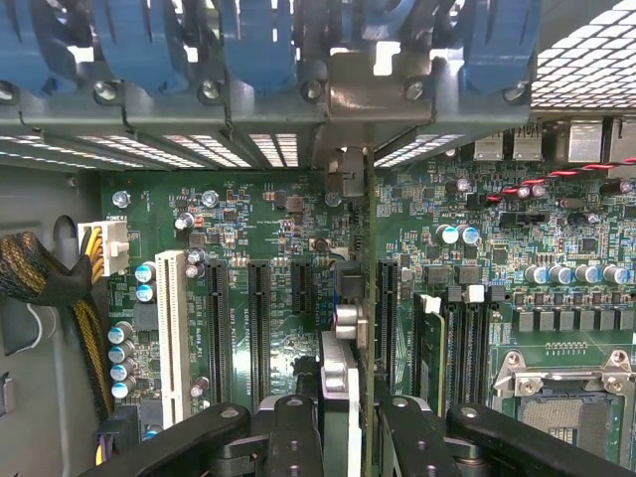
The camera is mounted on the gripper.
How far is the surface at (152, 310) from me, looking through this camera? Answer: Roughly 18.6 cm from the viewpoint.
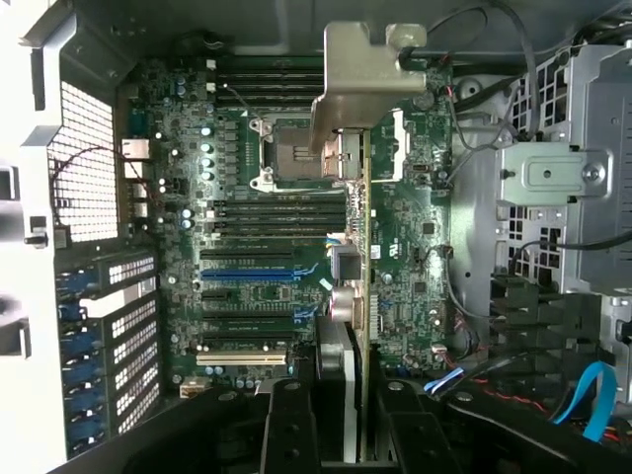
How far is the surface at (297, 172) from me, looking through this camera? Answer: Roughly 37.3 cm from the viewpoint.
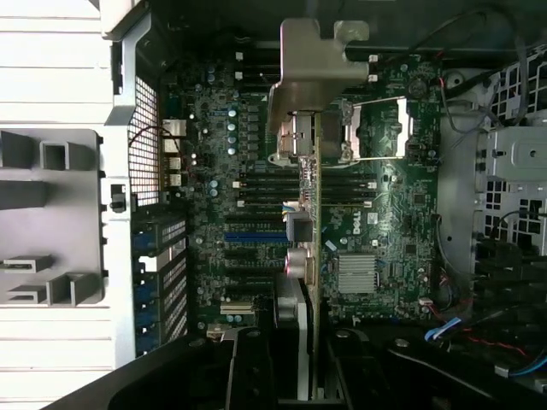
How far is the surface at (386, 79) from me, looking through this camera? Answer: Roughly 37.4 cm from the viewpoint.
